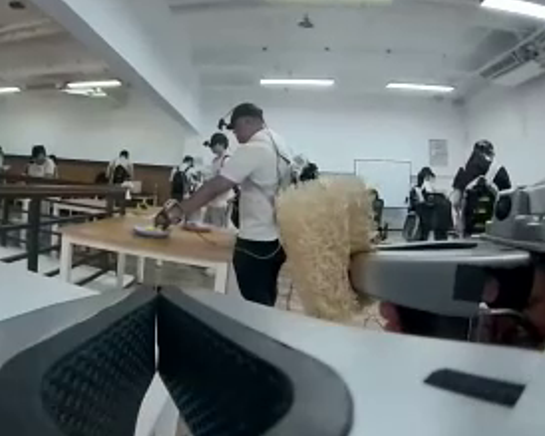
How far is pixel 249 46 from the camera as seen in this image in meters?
4.67

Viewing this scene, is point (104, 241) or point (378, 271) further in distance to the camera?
point (104, 241)

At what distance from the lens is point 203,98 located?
5720 mm

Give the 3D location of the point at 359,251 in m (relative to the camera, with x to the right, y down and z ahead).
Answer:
(0.051, 0.020, 0.191)

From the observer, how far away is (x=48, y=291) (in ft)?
2.28

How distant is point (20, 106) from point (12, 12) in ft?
7.81

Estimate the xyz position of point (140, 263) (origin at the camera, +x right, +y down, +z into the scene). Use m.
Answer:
(-1.341, 0.533, 3.019)

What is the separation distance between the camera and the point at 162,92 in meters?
3.37

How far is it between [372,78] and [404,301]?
685.9 centimetres

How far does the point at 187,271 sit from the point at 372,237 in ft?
12.70

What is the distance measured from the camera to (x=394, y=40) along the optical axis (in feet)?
15.34

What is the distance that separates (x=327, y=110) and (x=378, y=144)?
4.088 ft

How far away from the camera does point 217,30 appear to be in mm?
4075

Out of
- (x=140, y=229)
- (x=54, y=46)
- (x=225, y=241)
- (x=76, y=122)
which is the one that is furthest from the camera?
(x=76, y=122)

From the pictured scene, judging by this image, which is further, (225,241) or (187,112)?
(187,112)

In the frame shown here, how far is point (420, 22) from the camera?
4.11 meters

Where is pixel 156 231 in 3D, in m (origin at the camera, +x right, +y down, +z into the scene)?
(-0.702, 0.107, 1.800)

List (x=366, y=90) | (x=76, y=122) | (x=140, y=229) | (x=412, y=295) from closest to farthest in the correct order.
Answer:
1. (x=412, y=295)
2. (x=140, y=229)
3. (x=76, y=122)
4. (x=366, y=90)

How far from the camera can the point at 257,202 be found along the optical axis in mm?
1914

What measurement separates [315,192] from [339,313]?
7.2 cm

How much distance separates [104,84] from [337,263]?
6.18 meters

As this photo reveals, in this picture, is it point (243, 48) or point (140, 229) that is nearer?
point (140, 229)

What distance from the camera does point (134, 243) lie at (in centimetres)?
158.7
